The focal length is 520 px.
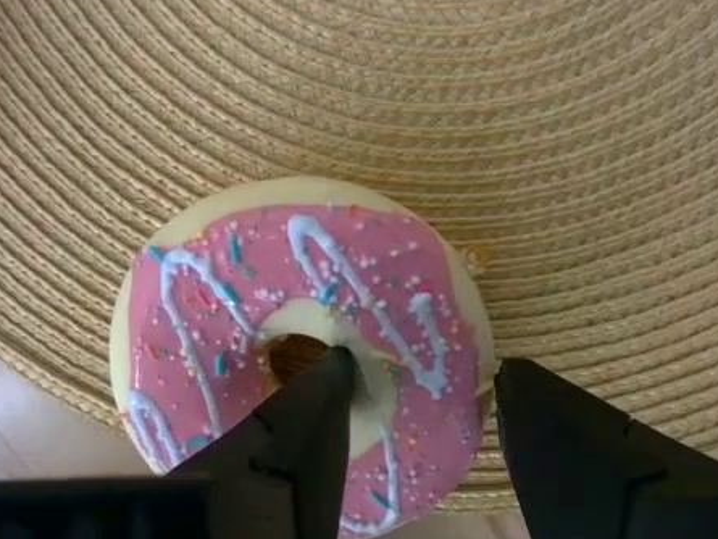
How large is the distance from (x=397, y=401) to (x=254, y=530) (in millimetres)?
59

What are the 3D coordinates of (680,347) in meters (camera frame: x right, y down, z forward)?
(0.077, 0.019, 0.121)

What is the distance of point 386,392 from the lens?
0.332 ft

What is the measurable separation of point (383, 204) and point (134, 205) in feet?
0.217

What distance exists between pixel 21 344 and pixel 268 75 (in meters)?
0.096

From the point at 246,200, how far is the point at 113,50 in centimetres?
5.5

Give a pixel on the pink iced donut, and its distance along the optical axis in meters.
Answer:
(297, 334), 0.106 meters

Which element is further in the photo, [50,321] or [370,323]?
[50,321]

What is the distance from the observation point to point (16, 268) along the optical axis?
136mm

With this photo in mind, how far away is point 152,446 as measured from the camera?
0.110 meters

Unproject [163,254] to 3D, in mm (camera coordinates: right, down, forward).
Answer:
(-37, -3, 102)

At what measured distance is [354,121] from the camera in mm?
120

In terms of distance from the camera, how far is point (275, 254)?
0.320 feet

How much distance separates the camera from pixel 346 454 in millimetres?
90

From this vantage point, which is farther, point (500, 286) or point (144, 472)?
point (144, 472)

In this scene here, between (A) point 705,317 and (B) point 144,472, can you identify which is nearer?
(A) point 705,317

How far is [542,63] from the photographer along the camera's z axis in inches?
4.44

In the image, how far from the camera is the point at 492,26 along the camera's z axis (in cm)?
11.3
